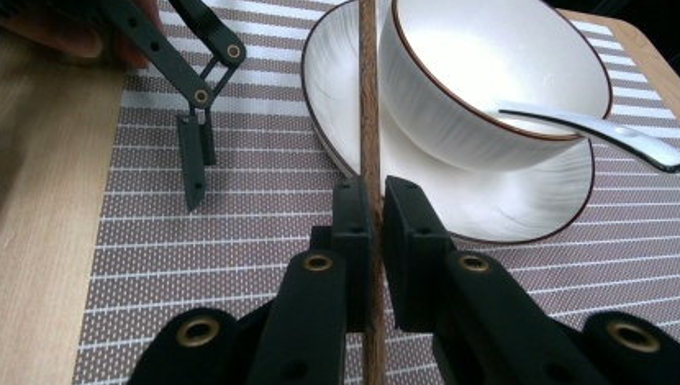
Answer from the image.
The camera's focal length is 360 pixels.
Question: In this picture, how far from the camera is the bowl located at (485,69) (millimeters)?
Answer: roughly 208 millimeters

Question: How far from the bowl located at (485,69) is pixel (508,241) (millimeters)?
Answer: roughly 105 millimeters

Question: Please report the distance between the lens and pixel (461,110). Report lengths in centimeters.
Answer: roughly 14.0 centimeters

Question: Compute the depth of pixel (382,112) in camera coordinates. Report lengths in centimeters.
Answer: roughly 20.9 centimeters

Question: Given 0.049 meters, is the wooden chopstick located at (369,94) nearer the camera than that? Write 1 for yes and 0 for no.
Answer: 0

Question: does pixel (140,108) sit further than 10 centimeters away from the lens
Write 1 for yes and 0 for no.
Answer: 1

